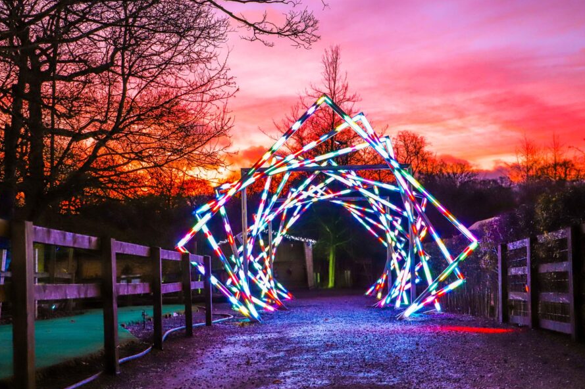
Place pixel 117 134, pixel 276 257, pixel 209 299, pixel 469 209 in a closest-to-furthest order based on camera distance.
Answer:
pixel 117 134, pixel 209 299, pixel 276 257, pixel 469 209

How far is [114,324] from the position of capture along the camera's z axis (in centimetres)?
690

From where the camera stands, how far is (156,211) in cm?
3129

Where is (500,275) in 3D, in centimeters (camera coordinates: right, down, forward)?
(355, 139, 1247)

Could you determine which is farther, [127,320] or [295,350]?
[127,320]

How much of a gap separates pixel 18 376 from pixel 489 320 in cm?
997

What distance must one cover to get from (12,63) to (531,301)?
8014 mm

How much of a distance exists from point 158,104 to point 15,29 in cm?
345

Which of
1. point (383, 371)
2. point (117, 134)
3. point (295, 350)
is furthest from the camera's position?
point (117, 134)

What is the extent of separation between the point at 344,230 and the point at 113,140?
29582 mm

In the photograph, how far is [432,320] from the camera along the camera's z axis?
1397 cm

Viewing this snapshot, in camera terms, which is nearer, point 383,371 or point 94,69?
point 383,371

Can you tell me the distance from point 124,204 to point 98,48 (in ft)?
11.0

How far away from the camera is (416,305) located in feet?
49.1

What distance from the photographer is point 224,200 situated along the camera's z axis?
14597 mm

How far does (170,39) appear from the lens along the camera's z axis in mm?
10711

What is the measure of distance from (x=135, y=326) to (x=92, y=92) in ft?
13.8

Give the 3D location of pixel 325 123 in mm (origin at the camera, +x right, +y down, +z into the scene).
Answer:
(1600, -3442, 35432)

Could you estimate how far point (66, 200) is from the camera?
507 inches

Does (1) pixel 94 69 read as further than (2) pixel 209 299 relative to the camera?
No

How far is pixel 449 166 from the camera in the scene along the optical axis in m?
49.0

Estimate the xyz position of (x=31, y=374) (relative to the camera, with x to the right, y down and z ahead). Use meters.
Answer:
(-1.71, 1.18, 4.77)

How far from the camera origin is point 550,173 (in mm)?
41713
